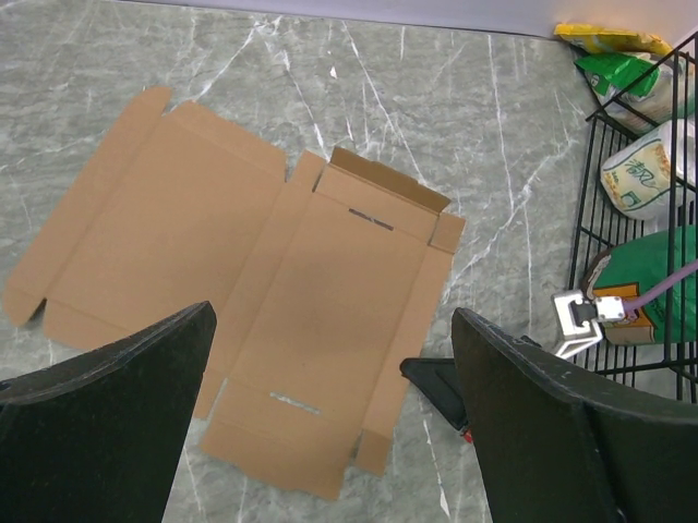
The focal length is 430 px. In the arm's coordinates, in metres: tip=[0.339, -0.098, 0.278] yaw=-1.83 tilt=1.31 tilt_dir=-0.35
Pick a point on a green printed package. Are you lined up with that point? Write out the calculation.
Green printed package: pixel (630, 267)
Spot straight below the gripper: (254, 395)
Offset right in the picture ≈ 0.370 m
Offset up in the picture ≈ 0.136 m
Picture right, in the arm's axes = (cos(yaw), sin(yaw)) = (cos(-1.83), sin(-1.83)) = (-0.256, -0.967)
Picture up, in the arm's axes = (-sin(yaw), cos(yaw)) = (0.967, -0.256)
Move = offset right × picture right + offset up × picture up = 0.370 × (-0.256, -0.967) + 0.136 × (0.967, -0.256) = (0.037, -0.393) m
Target = tip + move = (0.339, -0.098) + (0.037, -0.393) = (0.376, -0.491) m
Length of the move = √(0.037² + (-0.393)²) = 0.395 m
Lined up (within 0.02 m)? 0.395 ≥ 0.02, so no
